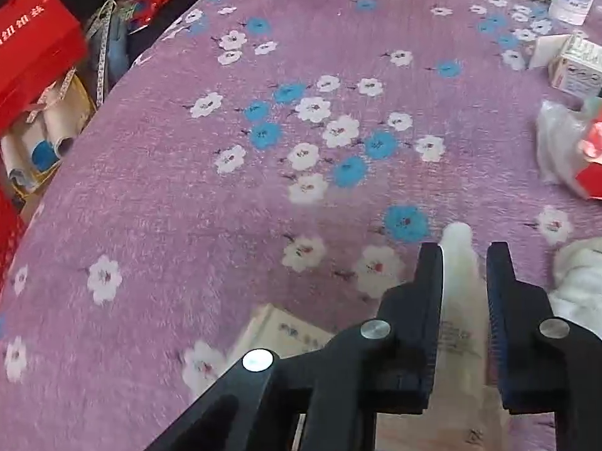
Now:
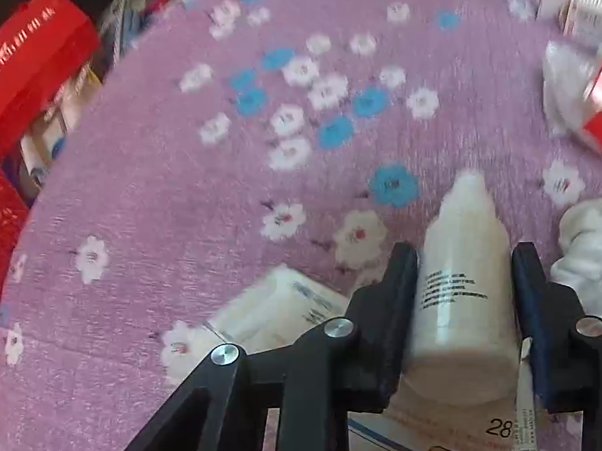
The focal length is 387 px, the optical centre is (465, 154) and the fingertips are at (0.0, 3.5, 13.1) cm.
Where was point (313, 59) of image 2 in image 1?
[324, 98]
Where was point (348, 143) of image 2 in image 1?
[362, 182]
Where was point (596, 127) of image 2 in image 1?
[585, 178]
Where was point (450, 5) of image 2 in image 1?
[449, 54]
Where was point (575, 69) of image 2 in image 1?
[568, 127]
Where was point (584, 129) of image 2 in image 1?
[574, 179]
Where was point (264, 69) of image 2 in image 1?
[276, 104]
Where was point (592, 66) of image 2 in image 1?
[583, 125]
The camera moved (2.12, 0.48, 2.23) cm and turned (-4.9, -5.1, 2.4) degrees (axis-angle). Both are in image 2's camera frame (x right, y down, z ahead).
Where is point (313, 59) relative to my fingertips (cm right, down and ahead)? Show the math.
In image 1: (324, 98)
Lens distortion: too large to triangulate
Estimated depth ≈ 22.7 cm
Right of the camera ≈ -9.6 cm
Down from the camera ≈ -6.0 cm
From the fingertips = (right, down, depth) - fingertips = (-9.6, -6.0, 22.7) - (0.0, 3.5, 13.1) = (-9.6, -9.5, 9.6) cm
Would the fingertips close on that exact spot? no
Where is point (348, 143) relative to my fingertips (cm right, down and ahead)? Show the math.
In image 1: (362, 182)
Lens distortion: small
Corrected for the turn = (362, 182) rotated by (4.9, 5.1, -2.4) degrees = (399, 152)
Disparity in x = 399 - 348 = 51 px
Pixels from centre = 399 - 465 = -66 px
Depth = (focal length · move right - pixels from centre · move ahead) / disparity = (387 · 2.12 - (-66) · 2.23) / 51 = (820.44 - (-147.18)) / 51 = 967.62 / 51 = 19.0 cm
Right of the camera ≈ -5.9 cm
Down from the camera ≈ -0.5 cm
From the fingertips = (right, down, depth) - fingertips = (-5.9, -0.5, 19.0) - (0.0, 3.5, 13.1) = (-5.9, -4.0, 5.9) cm
Would the fingertips close on that exact spot? no
